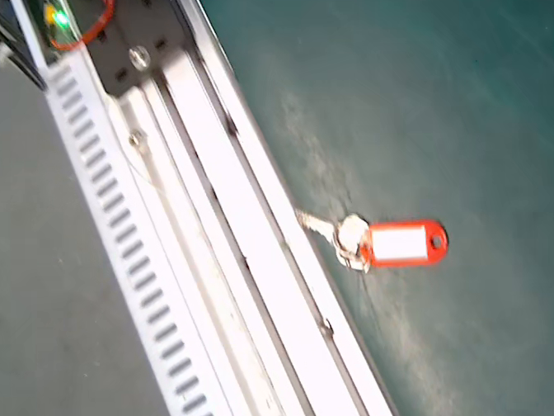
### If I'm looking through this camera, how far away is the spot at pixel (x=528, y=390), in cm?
Its depth is about 28.4cm.

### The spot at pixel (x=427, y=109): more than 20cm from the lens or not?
yes

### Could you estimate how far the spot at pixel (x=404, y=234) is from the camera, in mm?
The camera is 312mm from the spot at pixel (x=404, y=234).

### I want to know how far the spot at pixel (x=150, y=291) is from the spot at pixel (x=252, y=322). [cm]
That's roughly 7.6cm.

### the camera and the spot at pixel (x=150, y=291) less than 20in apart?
yes

